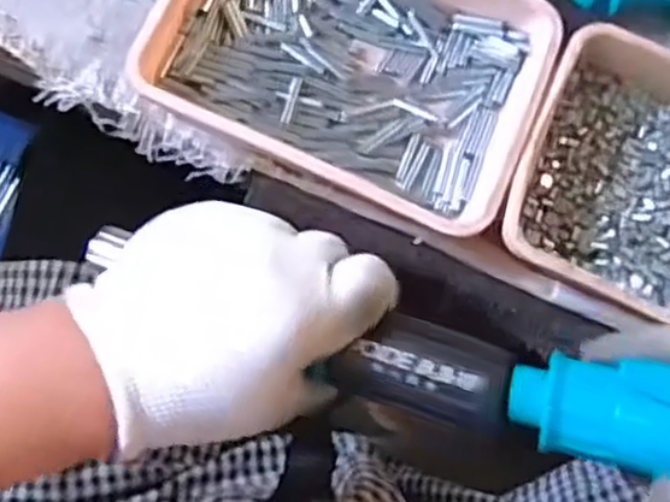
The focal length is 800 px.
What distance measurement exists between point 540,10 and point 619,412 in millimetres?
225

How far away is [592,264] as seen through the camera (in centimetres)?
43.0

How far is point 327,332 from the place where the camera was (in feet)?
0.95

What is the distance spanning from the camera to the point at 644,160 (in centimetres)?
44.8

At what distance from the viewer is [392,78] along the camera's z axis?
1.432 ft

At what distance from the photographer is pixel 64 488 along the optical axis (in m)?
0.48

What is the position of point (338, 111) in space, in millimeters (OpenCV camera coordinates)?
(1, -78, 429)

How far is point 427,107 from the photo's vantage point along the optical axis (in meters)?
0.44

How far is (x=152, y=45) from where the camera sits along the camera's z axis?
411mm

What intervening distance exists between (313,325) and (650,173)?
252 millimetres

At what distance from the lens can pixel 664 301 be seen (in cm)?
42.8

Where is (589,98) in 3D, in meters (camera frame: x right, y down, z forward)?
(0.141, -0.087, 0.445)

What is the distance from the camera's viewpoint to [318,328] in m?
0.29

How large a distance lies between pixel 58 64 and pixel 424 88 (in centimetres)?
20.4

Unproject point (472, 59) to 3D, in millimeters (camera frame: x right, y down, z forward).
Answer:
(77, -110, 443)
